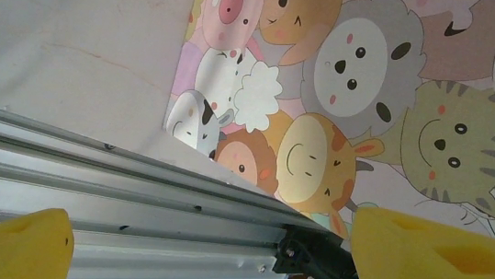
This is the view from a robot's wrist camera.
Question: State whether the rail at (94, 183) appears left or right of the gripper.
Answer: left

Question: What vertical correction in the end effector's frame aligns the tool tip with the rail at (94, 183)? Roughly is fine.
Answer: 0.11 metres down

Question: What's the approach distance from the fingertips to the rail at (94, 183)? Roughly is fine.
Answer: 0.15 metres

